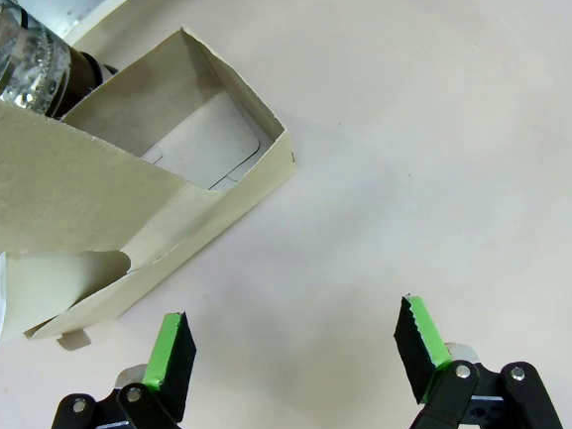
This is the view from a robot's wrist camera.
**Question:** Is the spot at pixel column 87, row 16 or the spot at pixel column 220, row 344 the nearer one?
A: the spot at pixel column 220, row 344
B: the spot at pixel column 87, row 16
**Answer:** A: the spot at pixel column 220, row 344

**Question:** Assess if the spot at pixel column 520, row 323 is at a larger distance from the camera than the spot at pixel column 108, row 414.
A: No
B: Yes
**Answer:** B: Yes

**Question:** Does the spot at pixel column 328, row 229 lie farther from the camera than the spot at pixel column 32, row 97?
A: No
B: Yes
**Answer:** B: Yes

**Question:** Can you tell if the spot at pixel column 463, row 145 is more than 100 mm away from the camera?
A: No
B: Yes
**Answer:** B: Yes

